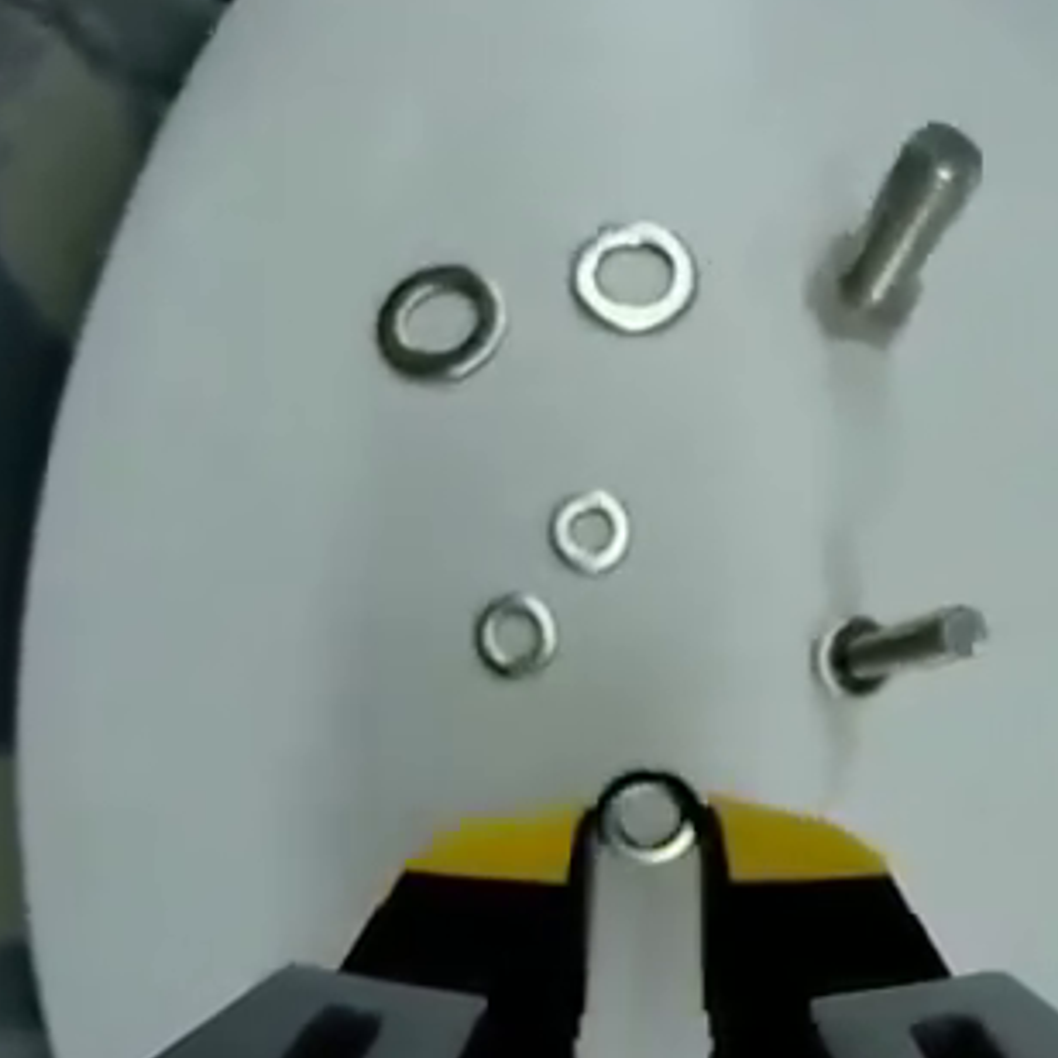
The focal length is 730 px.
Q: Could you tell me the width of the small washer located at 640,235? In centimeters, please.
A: 3.4 centimeters.
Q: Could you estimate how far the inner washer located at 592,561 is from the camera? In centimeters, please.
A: 17.4 centimeters.
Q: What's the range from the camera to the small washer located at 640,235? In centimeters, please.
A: 20.3 centimeters.
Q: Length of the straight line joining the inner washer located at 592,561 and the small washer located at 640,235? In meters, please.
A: 0.096 meters.
